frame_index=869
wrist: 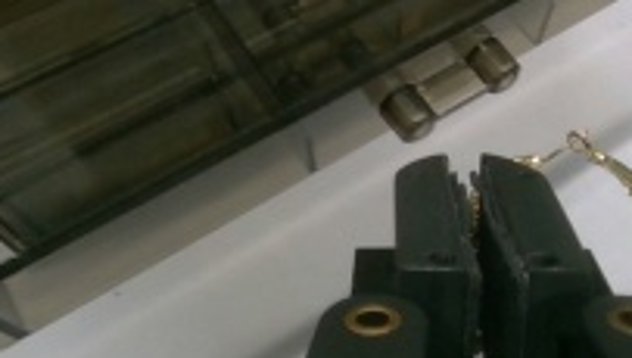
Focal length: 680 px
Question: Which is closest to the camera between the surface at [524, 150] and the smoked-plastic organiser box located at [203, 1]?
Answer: The smoked-plastic organiser box located at [203, 1], I think.

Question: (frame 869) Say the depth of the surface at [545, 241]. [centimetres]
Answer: It's about 8.1 centimetres away.

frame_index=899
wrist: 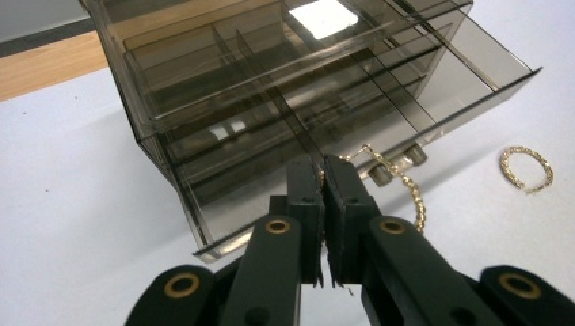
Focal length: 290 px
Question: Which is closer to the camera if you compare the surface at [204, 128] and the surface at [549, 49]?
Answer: It looks like the surface at [204, 128] is nearer.

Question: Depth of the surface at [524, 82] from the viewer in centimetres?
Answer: Roughly 18.1 centimetres.

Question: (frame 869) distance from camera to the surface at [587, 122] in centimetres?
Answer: 24.4 centimetres or so.

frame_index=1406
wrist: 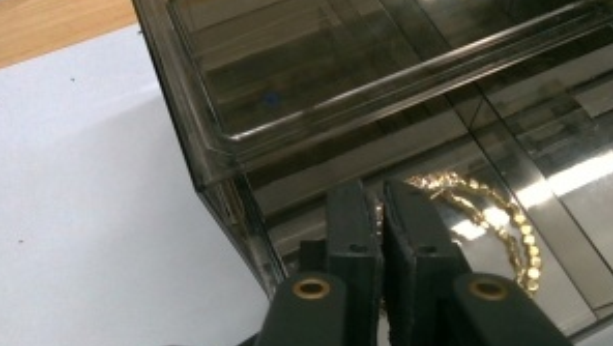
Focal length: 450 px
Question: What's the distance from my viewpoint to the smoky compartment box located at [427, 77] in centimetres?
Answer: 11.3 centimetres or so.

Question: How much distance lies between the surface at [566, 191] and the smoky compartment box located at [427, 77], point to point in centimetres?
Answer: The distance is about 13.4 centimetres.

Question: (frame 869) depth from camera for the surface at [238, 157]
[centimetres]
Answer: 13.8 centimetres or so.

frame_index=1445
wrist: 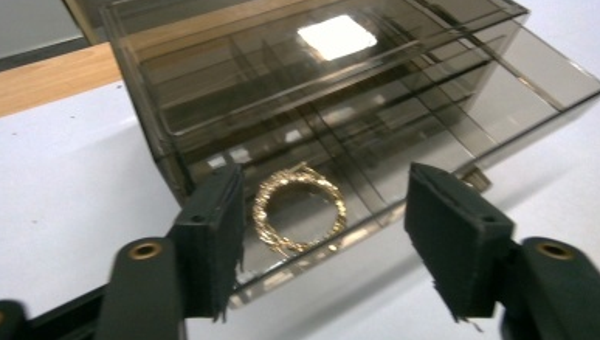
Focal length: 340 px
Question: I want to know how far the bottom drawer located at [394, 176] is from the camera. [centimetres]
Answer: Estimated at 26.2 centimetres.

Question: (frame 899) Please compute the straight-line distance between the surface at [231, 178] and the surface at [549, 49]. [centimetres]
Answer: The distance is about 38.4 centimetres.

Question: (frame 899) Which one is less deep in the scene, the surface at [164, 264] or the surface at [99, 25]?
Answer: Should be the surface at [99, 25].

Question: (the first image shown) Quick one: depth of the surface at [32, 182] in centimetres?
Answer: It's 20.9 centimetres away.

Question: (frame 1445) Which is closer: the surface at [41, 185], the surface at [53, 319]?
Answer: The surface at [53, 319] sits closer.

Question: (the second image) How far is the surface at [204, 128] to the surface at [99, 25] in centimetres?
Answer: Roughly 10.0 centimetres in a straight line.

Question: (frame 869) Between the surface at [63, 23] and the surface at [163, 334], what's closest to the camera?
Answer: The surface at [63, 23] is nearer.

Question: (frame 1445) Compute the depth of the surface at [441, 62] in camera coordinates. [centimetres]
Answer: About 20.8 centimetres from the camera.

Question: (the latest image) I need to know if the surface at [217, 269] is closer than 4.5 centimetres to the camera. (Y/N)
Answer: N

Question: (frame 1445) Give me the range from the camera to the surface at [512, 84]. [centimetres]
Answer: Approximately 22.8 centimetres.

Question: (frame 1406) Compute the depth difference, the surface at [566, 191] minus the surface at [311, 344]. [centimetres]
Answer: by 14.5 centimetres

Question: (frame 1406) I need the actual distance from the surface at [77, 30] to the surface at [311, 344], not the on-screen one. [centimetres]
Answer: Roughly 31.9 centimetres.

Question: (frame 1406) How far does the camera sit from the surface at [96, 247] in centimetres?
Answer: 21.0 centimetres, roughly.

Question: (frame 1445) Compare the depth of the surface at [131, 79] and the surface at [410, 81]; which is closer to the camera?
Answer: the surface at [131, 79]

